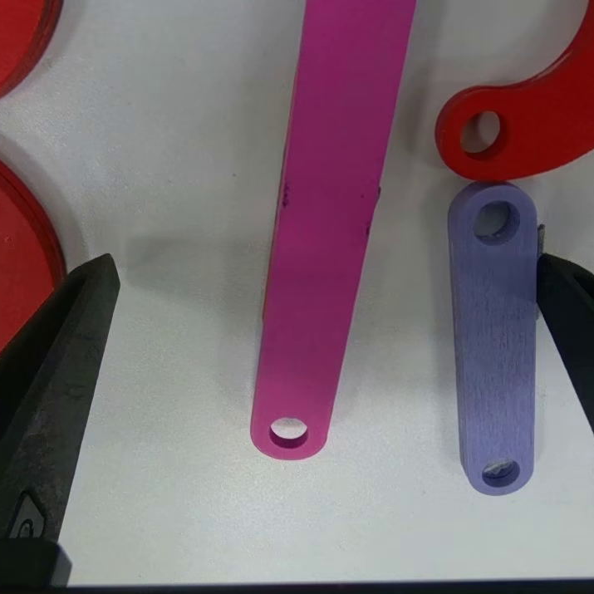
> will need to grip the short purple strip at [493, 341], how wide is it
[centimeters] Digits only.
1.9
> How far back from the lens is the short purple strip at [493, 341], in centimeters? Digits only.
12.9
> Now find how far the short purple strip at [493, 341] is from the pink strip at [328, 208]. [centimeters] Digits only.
5.3
